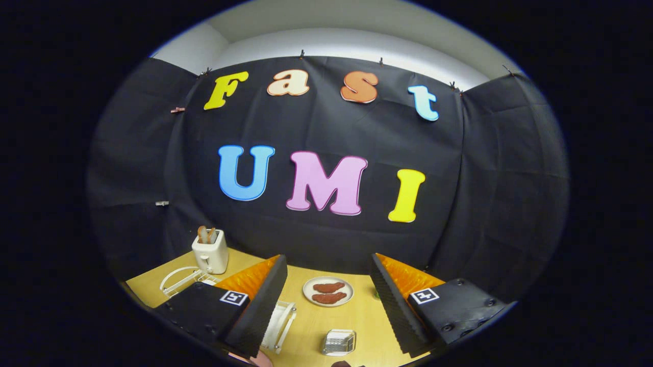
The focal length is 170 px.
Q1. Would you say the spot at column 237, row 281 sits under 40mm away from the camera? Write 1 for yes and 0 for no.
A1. 0

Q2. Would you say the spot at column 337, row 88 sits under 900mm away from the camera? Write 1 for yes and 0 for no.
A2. 1

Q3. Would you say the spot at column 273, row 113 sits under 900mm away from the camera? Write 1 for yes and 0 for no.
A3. 1

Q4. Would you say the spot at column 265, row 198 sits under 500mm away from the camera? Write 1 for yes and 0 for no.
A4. 0

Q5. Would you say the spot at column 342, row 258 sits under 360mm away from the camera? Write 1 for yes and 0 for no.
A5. 0

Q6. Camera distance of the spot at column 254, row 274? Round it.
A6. around 0.10m

